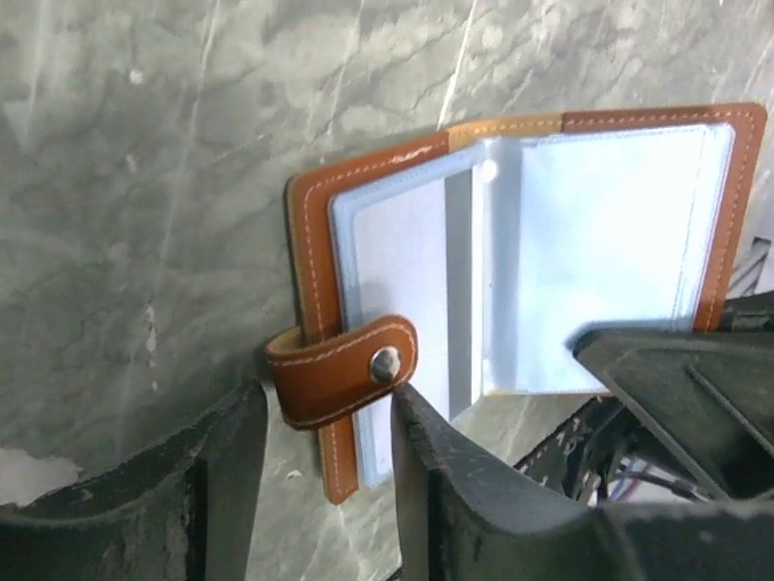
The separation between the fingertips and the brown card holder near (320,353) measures 0.5 in.
